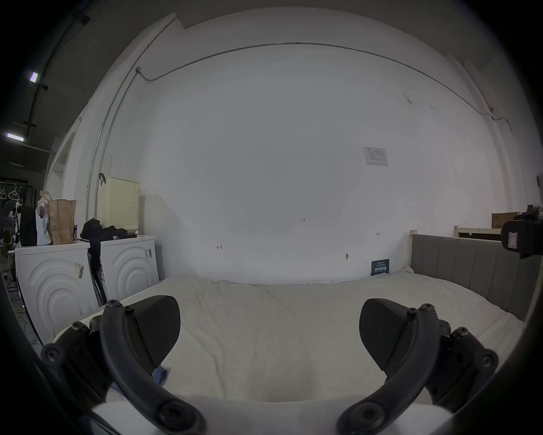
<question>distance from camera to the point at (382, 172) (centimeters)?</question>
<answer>109.5 centimeters</answer>
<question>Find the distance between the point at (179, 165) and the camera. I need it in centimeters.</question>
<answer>127.4 centimeters</answer>
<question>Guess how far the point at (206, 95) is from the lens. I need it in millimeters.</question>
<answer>1277 millimeters</answer>
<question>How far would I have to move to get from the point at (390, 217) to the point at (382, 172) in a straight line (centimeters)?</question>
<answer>38.1 centimeters</answer>
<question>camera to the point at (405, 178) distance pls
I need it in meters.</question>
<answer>1.067 meters</answer>
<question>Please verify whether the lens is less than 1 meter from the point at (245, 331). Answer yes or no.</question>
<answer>yes</answer>
